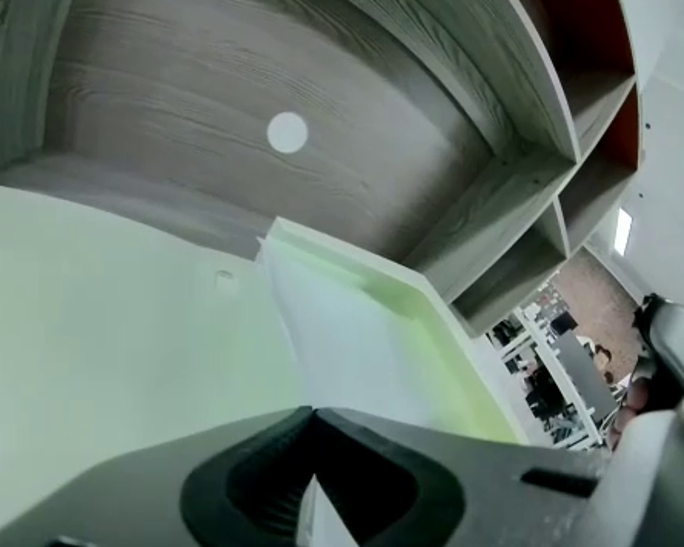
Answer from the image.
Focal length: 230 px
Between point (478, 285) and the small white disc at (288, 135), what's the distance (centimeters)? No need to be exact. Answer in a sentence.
The estimated distance from the small white disc at (288, 135) to point (478, 285) is 56 centimeters.

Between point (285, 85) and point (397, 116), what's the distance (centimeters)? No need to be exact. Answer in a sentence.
The estimated distance from point (397, 116) to point (285, 85) is 15 centimeters.

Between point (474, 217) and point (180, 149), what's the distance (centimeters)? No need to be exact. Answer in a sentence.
The estimated distance from point (180, 149) to point (474, 217) is 44 centimeters.

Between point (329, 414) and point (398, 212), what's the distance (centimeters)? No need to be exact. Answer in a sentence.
The estimated distance from point (398, 212) to point (329, 414) is 36 centimeters.

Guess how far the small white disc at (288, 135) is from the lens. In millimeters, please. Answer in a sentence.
In camera coordinates, the small white disc at (288, 135) has a depth of 264 millimeters.

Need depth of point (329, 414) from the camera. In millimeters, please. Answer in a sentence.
Point (329, 414) has a depth from the camera of 91 millimeters.

